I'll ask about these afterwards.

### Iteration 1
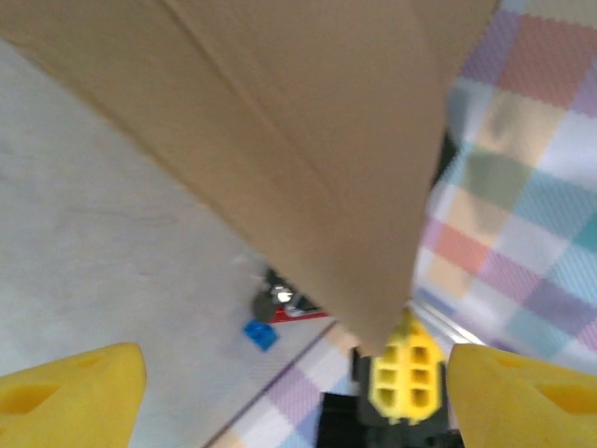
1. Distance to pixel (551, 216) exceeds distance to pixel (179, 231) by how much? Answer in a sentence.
With pixel (179, 231) set to zero depth, pixel (551, 216) sits at 19.5 centimetres.
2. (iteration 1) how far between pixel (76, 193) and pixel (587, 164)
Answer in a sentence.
Measured in 3D, the distance from pixel (76, 193) to pixel (587, 164) is 54.9 centimetres.
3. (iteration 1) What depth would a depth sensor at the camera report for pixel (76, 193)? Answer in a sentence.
The depth of pixel (76, 193) is 23.7 centimetres.

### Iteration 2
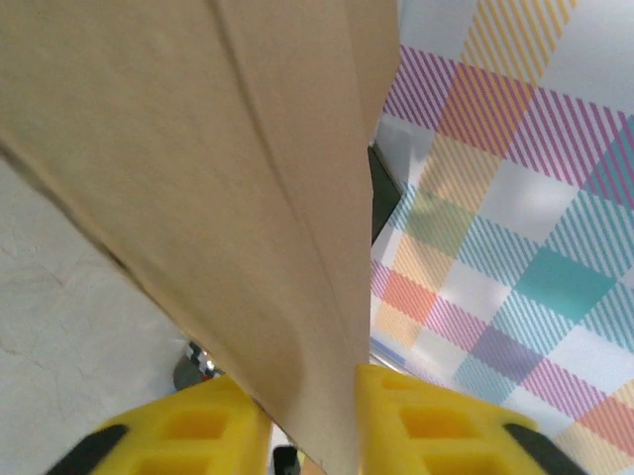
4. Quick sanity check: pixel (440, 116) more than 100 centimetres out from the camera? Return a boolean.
false
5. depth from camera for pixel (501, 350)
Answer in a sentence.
Looking through the camera, pixel (501, 350) is about 61.9 centimetres away.

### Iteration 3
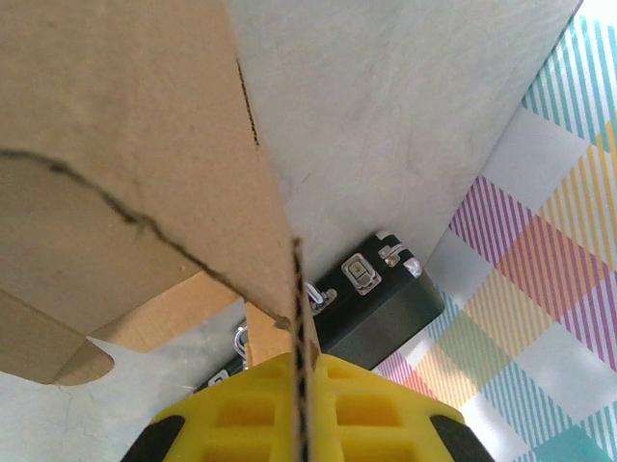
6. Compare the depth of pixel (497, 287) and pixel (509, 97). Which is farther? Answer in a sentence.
Of pixel (497, 287) and pixel (509, 97), the one farther from the camera is pixel (497, 287).
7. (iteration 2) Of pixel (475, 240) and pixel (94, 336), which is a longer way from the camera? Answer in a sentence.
Given pixel (475, 240) and pixel (94, 336), the farther one from the lens is pixel (475, 240).

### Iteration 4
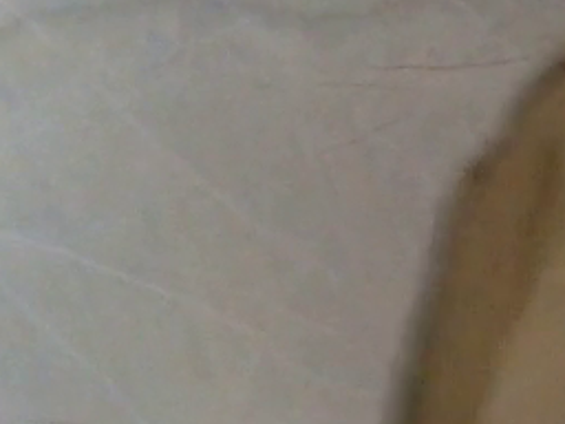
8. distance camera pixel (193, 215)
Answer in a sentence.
The distance from the camera to pixel (193, 215) comes out to 17.0 centimetres.
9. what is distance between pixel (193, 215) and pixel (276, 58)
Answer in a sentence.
A string stretched from pixel (193, 215) to pixel (276, 58) would measure 3.4 centimetres.
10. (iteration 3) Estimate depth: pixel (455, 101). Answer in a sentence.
Pixel (455, 101) is at a depth of 32.9 centimetres.
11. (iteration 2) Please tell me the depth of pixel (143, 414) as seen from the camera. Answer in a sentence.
The distance from the camera to pixel (143, 414) is 6.7 centimetres.

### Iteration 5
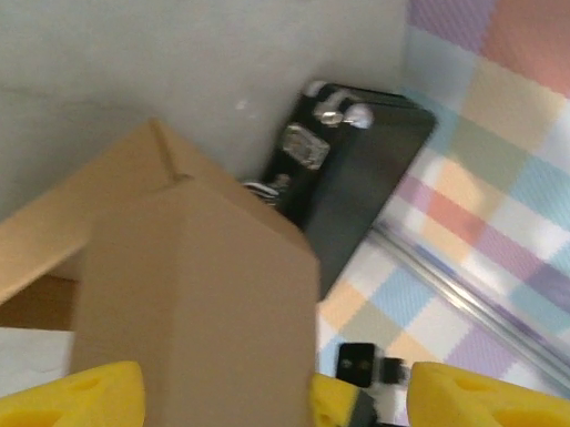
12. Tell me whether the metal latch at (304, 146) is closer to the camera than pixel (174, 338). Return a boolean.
false
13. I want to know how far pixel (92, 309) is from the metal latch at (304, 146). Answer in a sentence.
As the crow flies, pixel (92, 309) to the metal latch at (304, 146) is 23.5 centimetres.

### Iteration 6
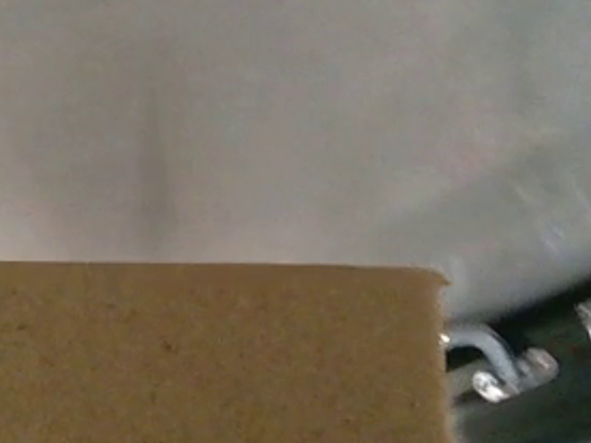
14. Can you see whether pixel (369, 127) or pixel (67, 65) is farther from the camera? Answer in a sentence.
Out of pixel (369, 127) and pixel (67, 65), the one further from the camera is pixel (369, 127).
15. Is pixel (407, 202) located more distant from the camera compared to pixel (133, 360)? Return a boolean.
true
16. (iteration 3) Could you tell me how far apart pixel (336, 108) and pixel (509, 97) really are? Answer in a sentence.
As the crow flies, pixel (336, 108) to pixel (509, 97) is 21.5 centimetres.
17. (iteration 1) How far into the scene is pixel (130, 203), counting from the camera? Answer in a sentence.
Pixel (130, 203) is at a depth of 26.9 centimetres.
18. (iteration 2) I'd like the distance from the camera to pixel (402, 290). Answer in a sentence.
The camera is separated from pixel (402, 290) by 68.9 centimetres.
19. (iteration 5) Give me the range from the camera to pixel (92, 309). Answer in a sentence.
The distance between the lens and pixel (92, 309) is 18.2 centimetres.
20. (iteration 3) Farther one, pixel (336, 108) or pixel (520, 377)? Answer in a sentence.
Comparing pixel (520, 377) and pixel (336, 108), the more distant object is pixel (520, 377).
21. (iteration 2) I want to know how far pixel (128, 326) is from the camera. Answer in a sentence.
The range from the camera to pixel (128, 326) is 33.0 centimetres.
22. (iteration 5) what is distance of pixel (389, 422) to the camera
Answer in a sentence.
Pixel (389, 422) lies at roughly 37.0 centimetres from the camera.
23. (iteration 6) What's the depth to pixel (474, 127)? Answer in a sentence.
The distance from the camera to pixel (474, 127) is 20.0 centimetres.
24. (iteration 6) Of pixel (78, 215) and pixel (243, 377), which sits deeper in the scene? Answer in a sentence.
Comparing pixel (78, 215) with pixel (243, 377), the object at greater depth is pixel (78, 215).
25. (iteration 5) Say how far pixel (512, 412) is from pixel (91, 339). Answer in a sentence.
A straight line from pixel (512, 412) to pixel (91, 339) would be 16.3 centimetres long.
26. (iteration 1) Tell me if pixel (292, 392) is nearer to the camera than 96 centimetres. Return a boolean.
true
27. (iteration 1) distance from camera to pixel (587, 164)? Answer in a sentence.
Looking through the camera, pixel (587, 164) is about 44.7 centimetres away.
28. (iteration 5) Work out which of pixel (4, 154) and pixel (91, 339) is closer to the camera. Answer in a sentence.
Between pixel (4, 154) and pixel (91, 339), the one more in the foreground is pixel (91, 339).
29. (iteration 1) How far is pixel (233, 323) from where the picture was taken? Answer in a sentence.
The distance between the lens and pixel (233, 323) is 47.1 centimetres.
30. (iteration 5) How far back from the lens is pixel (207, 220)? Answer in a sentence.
Measured from the camera, pixel (207, 220) is 20.1 centimetres away.
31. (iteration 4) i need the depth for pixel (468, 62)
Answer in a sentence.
Pixel (468, 62) sits 17.0 centimetres from the camera.
